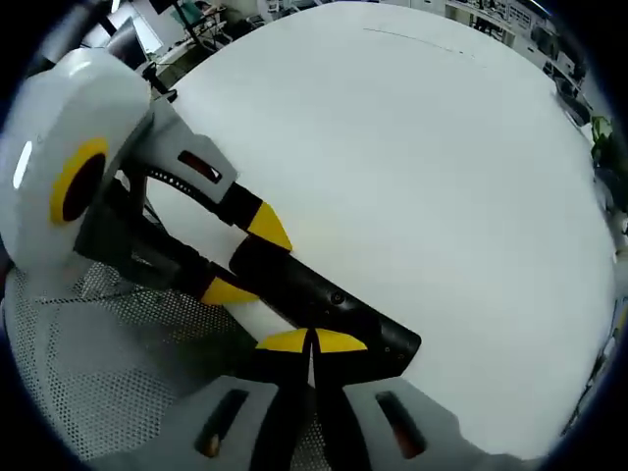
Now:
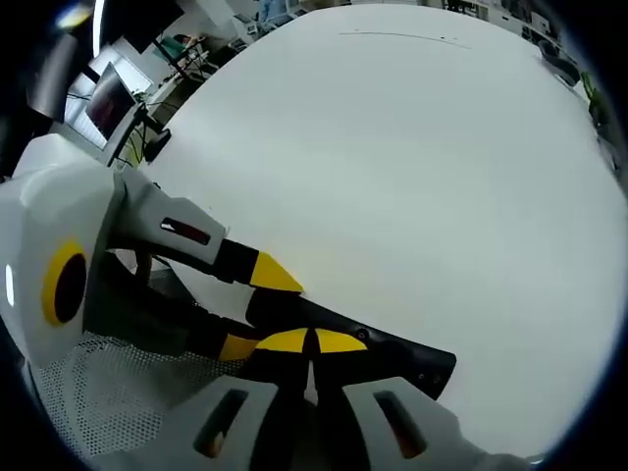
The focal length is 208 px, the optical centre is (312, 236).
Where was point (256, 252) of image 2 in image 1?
[260, 201]
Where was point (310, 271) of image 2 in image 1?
[300, 231]
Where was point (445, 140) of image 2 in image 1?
[442, 139]
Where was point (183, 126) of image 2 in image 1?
[191, 87]
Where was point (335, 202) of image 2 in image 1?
[332, 173]
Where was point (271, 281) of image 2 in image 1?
[267, 232]
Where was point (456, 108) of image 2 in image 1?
[458, 115]
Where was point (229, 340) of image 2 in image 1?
[215, 282]
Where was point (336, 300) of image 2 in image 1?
[320, 261]
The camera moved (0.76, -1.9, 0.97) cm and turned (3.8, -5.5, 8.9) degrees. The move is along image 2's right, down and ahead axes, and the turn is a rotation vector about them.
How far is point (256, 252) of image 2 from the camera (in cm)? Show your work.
Match in image 1: (260, 201)
Lens distortion: small
Without the rotation = (260, 201) rotated by (-3.8, 5.5, -8.9) degrees = (277, 222)
Parallax in y = 222 − 252 = -30 px
Pixels from centre = 222 − 236 = -14 px
Depth = (focal length × move down − pixels from centre × move ahead) / parallax = (208 × (-1.9) − (-14) × 0.97) / (-30) = (-395.2 − (-13.58)) / (-30) = -381.62 / (-30) = 12.7 cm
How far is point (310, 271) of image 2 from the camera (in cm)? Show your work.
Match in image 1: (300, 231)
Lens distortion: small
Without the rotation = (300, 231) rotated by (-3.8, 5.5, -8.9) degrees = (320, 245)
Parallax in y = 245 − 271 = -26 px
Pixels from centre = 245 − 236 = 9 px
Depth = (focal length × move down − pixels from centre × move ahead) / parallax = (208 × (-1.9) − 9 × 0.97) / (-26) = (-395.2 − 8.73) / (-26) = -403.93 / (-26) = 15.5 cm
